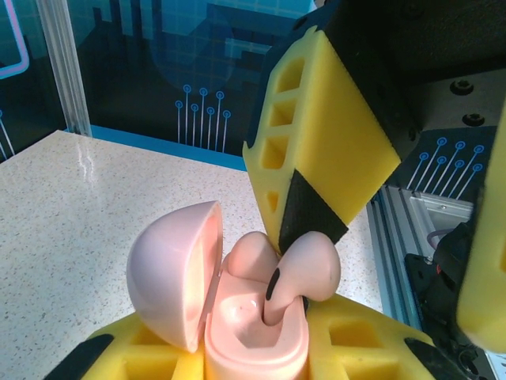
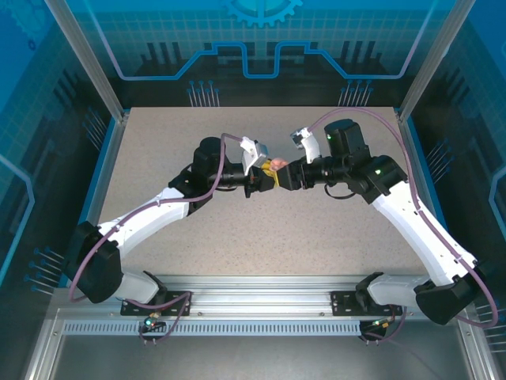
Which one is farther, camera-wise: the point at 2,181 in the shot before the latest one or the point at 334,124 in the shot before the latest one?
point at 2,181 in the shot before the latest one
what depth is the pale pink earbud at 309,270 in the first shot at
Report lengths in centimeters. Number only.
6.4
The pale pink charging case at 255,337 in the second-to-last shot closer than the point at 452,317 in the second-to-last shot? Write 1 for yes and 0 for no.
1
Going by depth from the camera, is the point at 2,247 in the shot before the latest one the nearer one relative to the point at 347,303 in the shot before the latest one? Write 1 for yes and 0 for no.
0
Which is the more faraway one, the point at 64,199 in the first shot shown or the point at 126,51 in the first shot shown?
point at 126,51 in the first shot shown
